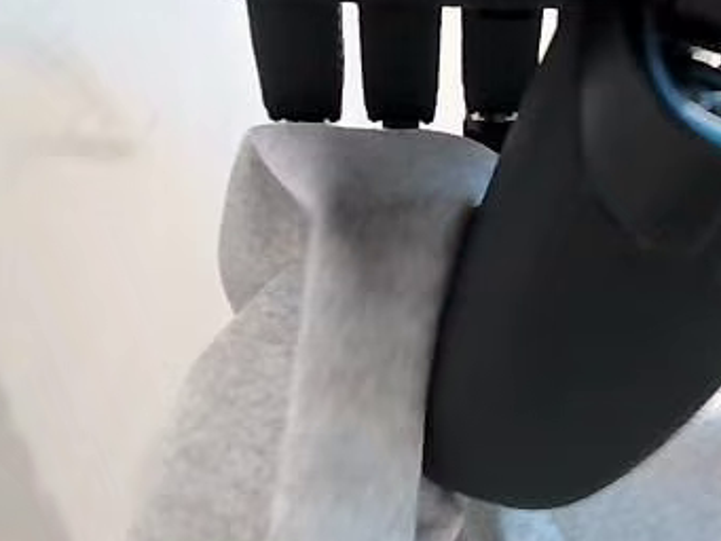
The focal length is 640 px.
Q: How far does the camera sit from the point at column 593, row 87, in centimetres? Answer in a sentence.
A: From where the picture was taken, the point at column 593, row 87 is about 5.3 cm away.
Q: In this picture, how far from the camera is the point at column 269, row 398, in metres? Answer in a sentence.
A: Along the camera's viewing axis, the point at column 269, row 398 is 0.090 m out.
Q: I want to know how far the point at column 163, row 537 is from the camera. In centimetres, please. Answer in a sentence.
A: From the viewpoint of this photo, the point at column 163, row 537 is 9.0 cm away.
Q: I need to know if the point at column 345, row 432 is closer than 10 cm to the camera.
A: Yes.
